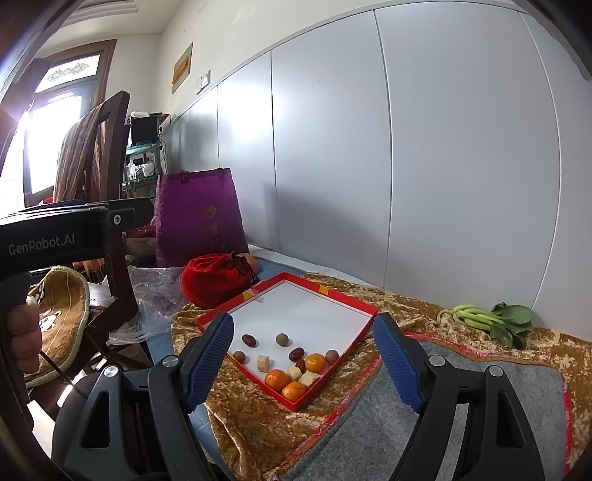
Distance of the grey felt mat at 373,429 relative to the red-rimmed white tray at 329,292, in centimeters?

32.0 cm

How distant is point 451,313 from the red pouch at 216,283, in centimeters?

52.4 cm

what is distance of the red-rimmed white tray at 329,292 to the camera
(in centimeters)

50.3 cm

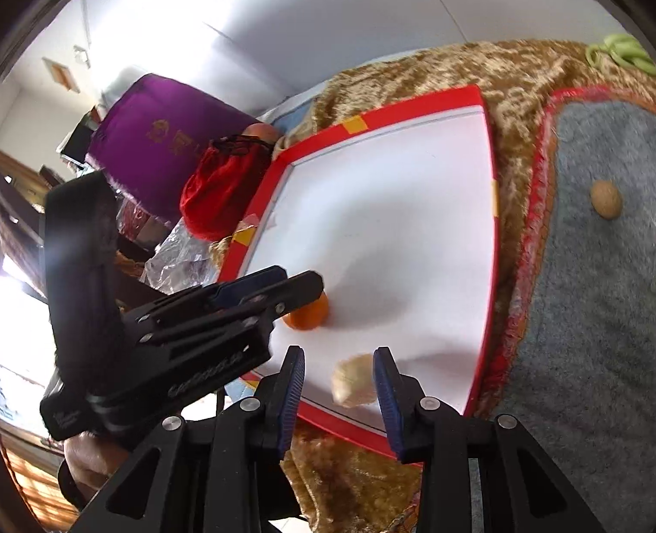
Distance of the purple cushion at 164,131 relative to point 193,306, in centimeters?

37.9 cm

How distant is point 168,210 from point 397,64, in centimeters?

47.5 cm

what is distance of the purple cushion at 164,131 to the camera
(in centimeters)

35.4 cm

